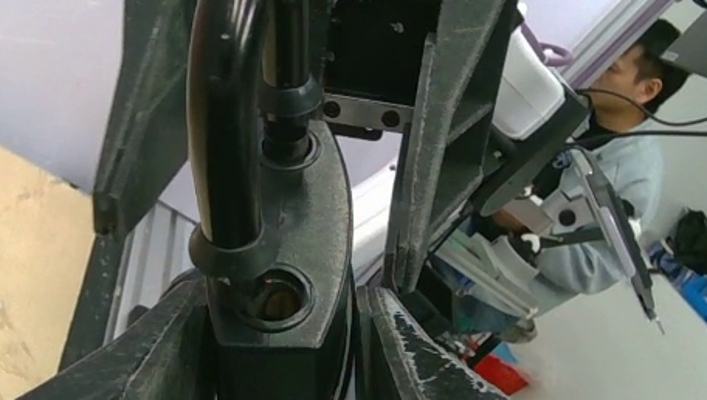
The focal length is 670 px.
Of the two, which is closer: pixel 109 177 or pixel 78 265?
pixel 109 177

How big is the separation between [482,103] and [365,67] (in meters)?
0.04

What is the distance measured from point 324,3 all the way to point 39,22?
57.8cm

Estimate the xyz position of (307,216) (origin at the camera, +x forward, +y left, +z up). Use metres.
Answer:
(0.116, 0.008, -0.003)

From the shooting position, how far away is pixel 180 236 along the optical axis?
0.79 m

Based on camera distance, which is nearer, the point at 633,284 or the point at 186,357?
the point at 186,357

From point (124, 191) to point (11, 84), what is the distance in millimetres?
642

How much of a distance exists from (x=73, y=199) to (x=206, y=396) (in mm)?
633

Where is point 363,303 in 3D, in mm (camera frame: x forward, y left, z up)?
(129, -2, -20)

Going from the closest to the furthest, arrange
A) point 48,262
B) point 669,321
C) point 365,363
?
1. point 365,363
2. point 48,262
3. point 669,321

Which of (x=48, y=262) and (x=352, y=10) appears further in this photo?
(x=48, y=262)

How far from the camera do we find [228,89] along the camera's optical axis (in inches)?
3.44

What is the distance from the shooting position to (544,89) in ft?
1.59

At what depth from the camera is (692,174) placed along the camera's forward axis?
294.0 cm

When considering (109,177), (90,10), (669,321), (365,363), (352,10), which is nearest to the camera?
(365,363)

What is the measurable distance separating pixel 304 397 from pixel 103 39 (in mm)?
653

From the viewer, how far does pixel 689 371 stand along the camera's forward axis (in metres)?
2.51

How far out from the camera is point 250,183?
0.10 meters

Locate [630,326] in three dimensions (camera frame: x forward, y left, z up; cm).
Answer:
(273.6, -111.1, -50.8)

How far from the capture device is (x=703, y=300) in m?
2.80

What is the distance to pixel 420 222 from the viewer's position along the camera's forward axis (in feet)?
0.47

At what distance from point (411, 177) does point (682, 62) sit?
80.8 centimetres

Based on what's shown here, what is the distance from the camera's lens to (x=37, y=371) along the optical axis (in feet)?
1.67
